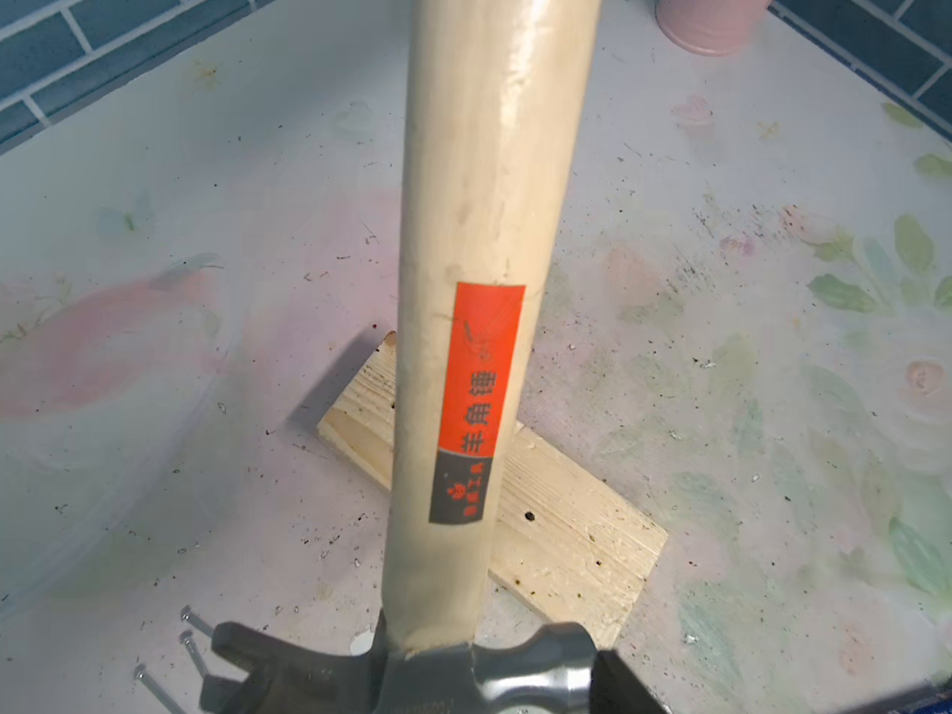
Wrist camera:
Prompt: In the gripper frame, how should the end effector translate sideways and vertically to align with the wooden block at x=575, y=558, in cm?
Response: It's 7.6cm right and 12.1cm down in the gripper's frame.

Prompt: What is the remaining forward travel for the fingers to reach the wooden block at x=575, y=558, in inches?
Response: 5.6in forward.

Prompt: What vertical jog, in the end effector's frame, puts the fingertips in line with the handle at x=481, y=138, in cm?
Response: The up/down offset of the handle at x=481, y=138 from the tool axis, in the gripper's frame, is 8.4cm up.

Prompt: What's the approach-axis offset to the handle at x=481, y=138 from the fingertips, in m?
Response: About 0.027m along the axis.

